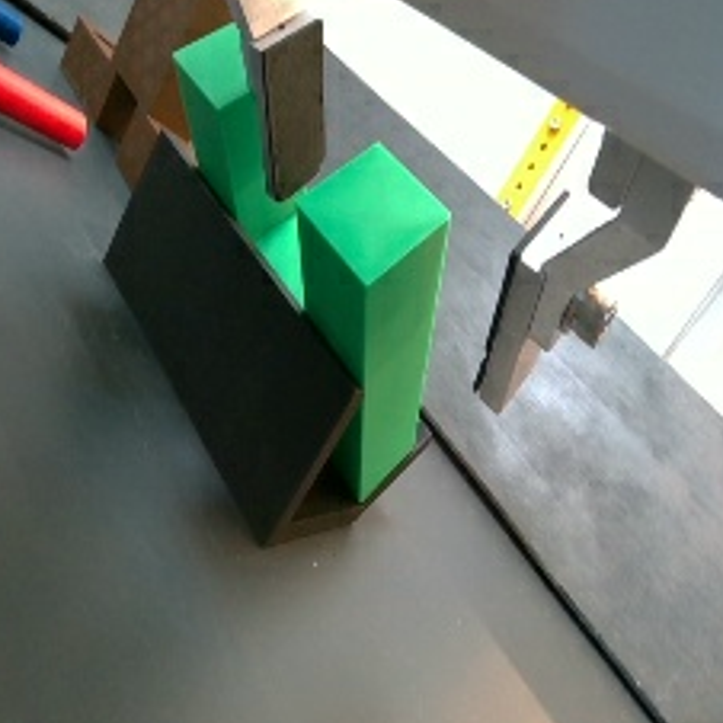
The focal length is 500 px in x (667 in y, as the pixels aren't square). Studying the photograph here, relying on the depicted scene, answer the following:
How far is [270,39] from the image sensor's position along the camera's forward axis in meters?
0.134

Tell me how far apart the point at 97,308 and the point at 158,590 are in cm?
9.6

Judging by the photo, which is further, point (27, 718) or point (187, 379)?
point (187, 379)

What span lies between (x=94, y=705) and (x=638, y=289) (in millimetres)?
536

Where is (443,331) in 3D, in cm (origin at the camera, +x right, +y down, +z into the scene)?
(6.8, -1.9, 41.9)

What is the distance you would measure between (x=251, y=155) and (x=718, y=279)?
46.5 cm

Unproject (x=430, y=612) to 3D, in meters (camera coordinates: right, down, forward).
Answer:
(0.028, 0.076, 0.201)

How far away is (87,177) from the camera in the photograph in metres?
0.254

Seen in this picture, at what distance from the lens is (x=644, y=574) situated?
1.092 ft

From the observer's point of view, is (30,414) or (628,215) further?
(30,414)

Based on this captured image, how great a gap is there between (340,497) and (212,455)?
52 mm

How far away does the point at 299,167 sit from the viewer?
0.160 m

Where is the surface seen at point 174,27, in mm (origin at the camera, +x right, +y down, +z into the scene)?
(-106, -141, 279)

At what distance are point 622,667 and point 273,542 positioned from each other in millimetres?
258

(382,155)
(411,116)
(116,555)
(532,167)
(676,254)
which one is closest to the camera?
(116,555)

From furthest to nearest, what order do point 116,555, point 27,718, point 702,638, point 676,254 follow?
point 676,254, point 702,638, point 116,555, point 27,718

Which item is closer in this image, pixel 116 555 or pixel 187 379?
pixel 116 555

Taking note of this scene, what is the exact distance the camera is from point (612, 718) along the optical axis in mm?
258

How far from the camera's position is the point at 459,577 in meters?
0.242

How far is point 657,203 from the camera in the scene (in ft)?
0.271

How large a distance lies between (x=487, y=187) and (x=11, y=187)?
0.499 meters

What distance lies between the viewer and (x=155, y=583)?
4.67 inches

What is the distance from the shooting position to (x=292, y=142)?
152 mm
